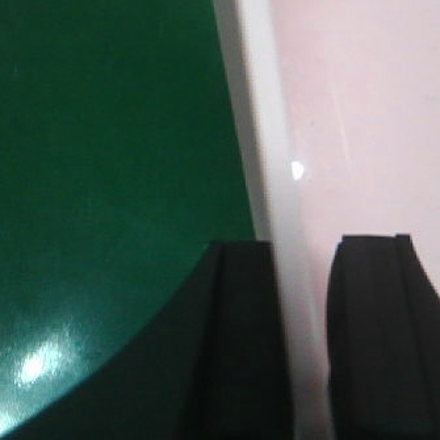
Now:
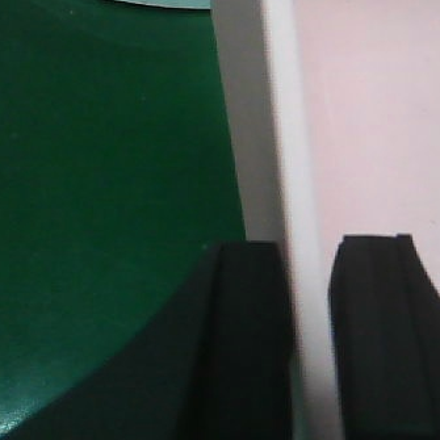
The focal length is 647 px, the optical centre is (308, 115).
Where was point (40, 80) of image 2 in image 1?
[41, 8]
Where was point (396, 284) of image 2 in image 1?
on the gripper
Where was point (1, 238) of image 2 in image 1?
[4, 191]
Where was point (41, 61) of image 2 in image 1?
out of view
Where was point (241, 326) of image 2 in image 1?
on the gripper
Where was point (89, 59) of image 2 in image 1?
out of view
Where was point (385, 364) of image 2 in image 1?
on the gripper
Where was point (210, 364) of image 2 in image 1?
on the gripper
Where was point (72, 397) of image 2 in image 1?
on the gripper
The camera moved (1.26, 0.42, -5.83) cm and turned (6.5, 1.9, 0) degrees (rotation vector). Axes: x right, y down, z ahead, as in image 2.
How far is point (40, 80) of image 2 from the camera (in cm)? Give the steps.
Match in image 1: (41, 8)
Lens distortion: small
Without the rotation = (41, 8) rotated by (-6.5, -1.9, 0) degrees = (19, 81)
Parallax in x = 19 - 40 = -21 px
Pixels from centre = 19 - 308 = -289 px
Depth = (focal length × move right - pixels from centre × move ahead) / parallax = (647 × 1.26 - (-289) × (-5.83)) / (-21) = (815.22 - 1684.87) / (-21) = -869.65 / (-21) = 41.4 cm
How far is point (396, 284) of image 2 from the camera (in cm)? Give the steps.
Match in image 1: it moves with the camera, so can't triangulate
Estimated depth ≈ 9.4 cm
